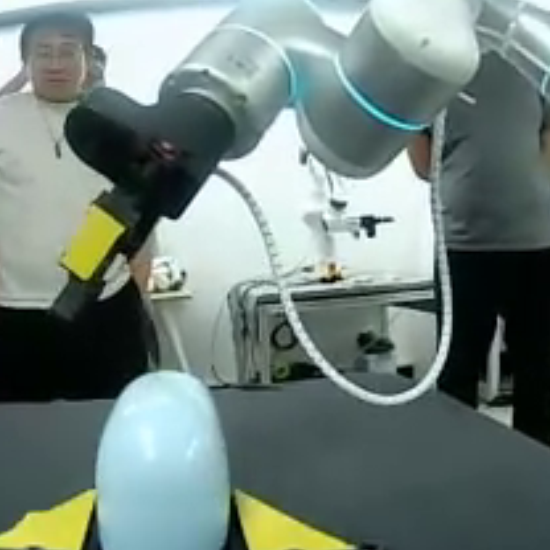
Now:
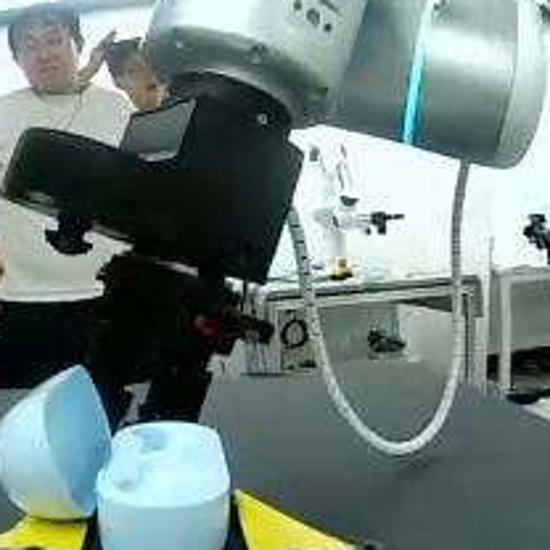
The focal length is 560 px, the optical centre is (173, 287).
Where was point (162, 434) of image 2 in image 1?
moved
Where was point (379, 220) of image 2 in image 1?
[368, 223]
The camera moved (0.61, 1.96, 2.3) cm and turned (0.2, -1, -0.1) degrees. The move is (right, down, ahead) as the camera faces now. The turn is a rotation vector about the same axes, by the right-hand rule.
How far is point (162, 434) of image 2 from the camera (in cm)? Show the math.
Same point in image 1: it moved, so can't triangulate
Estimated depth ≈ 11.8 cm
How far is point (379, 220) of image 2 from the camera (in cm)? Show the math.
Same point in image 1: (368, 223)
Lens distortion: too large to triangulate
Estimated depth ≈ 252.3 cm
